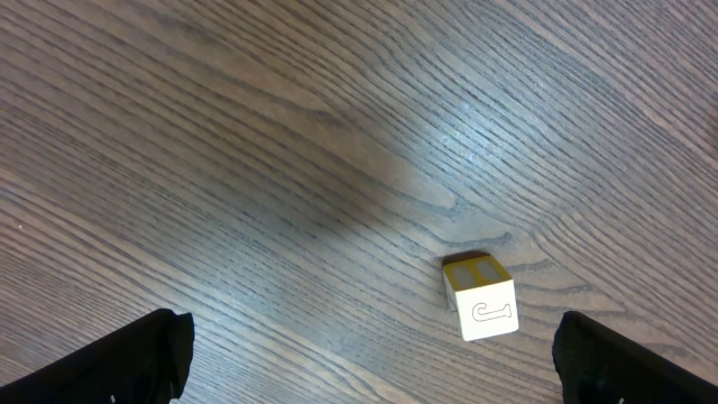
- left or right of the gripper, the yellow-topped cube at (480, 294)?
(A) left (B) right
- (B) right
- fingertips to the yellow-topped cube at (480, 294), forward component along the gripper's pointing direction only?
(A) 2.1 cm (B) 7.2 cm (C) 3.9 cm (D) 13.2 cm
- (B) 7.2 cm
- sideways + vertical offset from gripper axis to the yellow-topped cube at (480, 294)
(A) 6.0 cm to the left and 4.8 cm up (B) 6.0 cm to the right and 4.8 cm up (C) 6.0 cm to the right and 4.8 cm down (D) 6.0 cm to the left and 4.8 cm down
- (C) 6.0 cm to the right and 4.8 cm down
